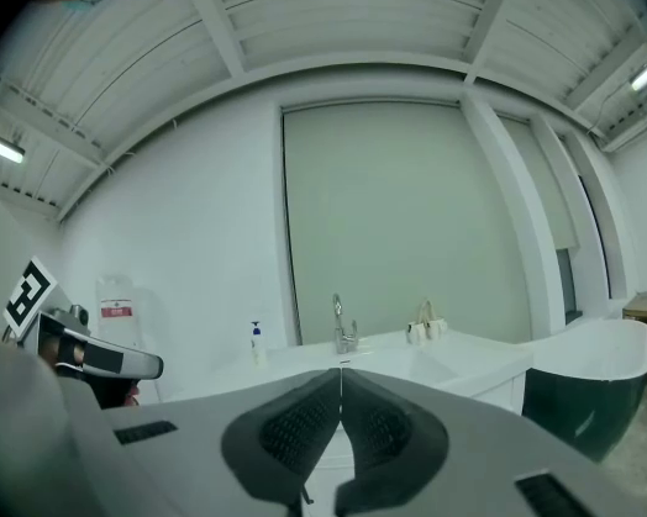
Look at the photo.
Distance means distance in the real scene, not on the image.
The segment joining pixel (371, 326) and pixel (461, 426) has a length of 951 mm.
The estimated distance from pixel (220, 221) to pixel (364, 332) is 978 mm.
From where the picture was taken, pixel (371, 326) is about 920 mm away.
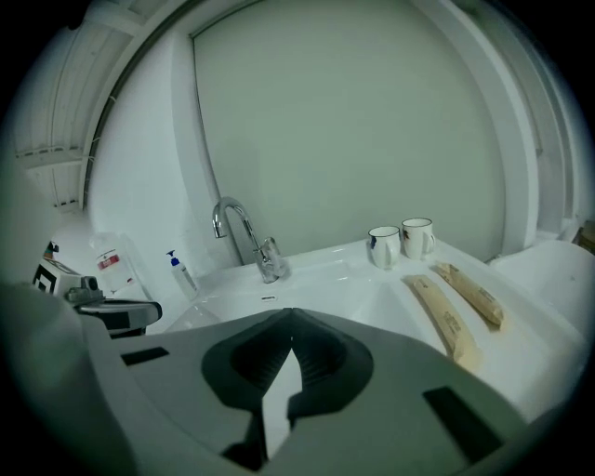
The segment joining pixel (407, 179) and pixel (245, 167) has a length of 637 mm.
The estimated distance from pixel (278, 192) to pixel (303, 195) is 99 mm.
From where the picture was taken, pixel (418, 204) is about 443 mm away.
